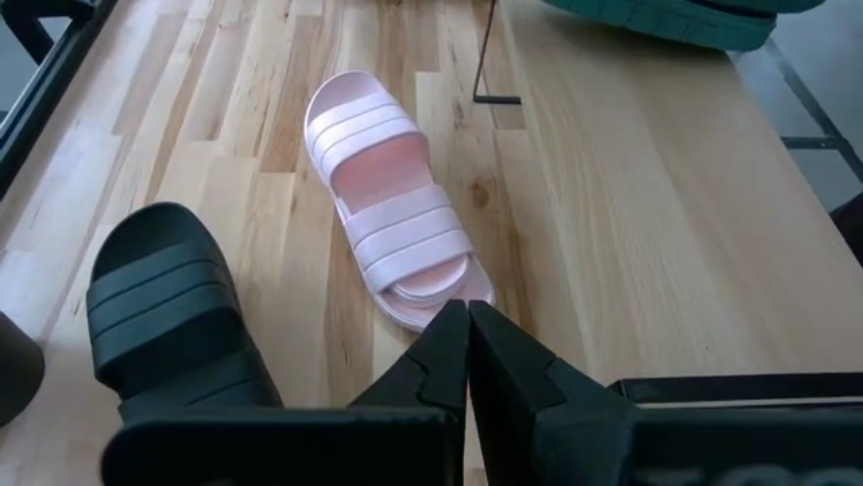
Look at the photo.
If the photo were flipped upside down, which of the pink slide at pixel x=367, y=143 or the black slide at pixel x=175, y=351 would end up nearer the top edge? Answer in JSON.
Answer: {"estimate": "the black slide"}
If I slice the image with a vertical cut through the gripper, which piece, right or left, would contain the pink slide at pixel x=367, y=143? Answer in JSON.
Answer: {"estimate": "left"}
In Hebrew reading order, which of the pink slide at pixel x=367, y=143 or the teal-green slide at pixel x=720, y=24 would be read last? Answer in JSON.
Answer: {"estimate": "the pink slide"}
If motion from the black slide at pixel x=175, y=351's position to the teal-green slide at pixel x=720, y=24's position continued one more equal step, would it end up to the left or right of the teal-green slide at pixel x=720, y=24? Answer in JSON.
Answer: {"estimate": "right"}
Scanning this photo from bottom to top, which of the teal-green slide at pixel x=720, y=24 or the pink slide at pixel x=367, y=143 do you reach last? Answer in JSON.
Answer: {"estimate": "the teal-green slide"}
